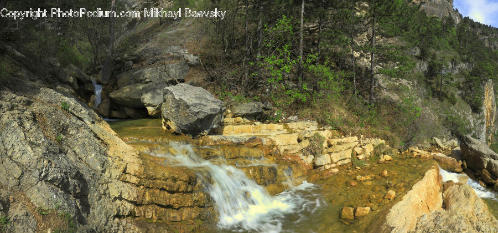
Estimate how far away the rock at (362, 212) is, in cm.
604.7
